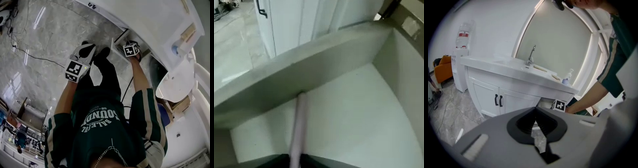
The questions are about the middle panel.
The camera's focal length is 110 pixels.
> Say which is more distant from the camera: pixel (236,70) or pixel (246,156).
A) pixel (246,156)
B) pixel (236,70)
B
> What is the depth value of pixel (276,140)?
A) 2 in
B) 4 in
B
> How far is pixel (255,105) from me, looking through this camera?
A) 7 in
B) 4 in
B
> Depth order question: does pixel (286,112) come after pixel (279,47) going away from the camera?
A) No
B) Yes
A
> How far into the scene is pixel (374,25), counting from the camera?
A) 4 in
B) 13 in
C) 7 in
A
